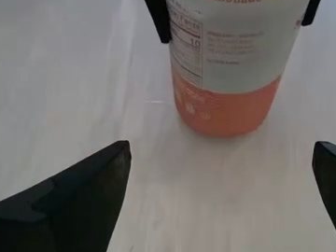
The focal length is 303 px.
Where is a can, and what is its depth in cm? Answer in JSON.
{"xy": [235, 30], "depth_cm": 12.1}
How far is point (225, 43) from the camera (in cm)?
12.7
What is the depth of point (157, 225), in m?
0.176
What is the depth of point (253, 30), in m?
0.122
